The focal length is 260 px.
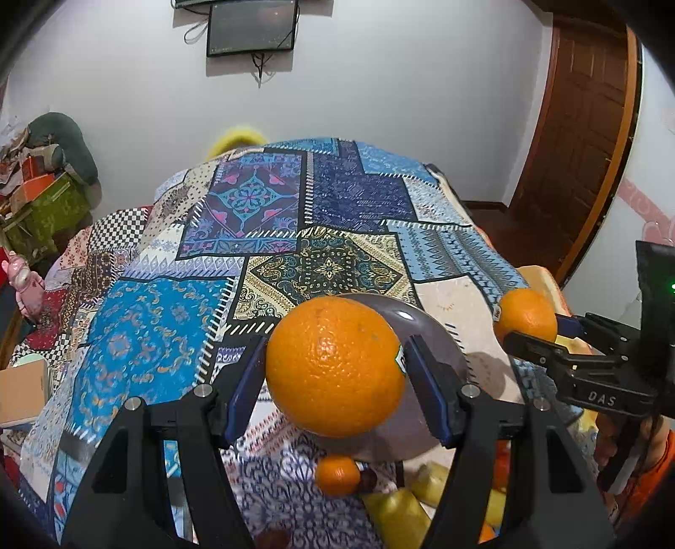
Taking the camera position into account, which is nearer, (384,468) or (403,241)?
(384,468)

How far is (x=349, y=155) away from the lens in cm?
58.0

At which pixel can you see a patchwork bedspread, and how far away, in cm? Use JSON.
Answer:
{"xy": [253, 198], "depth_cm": 44.0}

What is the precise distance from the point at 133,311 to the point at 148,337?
0.181 feet

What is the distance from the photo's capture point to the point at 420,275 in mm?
373

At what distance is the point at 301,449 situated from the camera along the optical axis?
172 mm

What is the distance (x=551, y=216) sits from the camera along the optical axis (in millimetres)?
1479

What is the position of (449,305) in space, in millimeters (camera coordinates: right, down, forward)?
(146, 44, 318)

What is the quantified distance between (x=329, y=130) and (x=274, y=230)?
1.073 meters

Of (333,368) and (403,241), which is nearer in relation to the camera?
(333,368)

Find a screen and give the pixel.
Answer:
(251, 25)

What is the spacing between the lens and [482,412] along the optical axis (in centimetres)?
6.0

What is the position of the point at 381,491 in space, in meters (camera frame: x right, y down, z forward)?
(0.033, 0.170, 0.146)

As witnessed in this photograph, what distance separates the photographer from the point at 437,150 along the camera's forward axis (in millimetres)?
1480

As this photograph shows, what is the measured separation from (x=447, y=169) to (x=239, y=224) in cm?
164.2

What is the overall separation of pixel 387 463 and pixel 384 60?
152.2cm

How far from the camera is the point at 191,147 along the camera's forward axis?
3.425 feet

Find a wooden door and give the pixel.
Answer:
[582,126]

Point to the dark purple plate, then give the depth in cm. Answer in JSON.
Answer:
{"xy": [437, 333], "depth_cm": 27.8}

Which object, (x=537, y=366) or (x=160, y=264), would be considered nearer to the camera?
(x=537, y=366)

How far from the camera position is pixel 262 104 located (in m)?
1.030
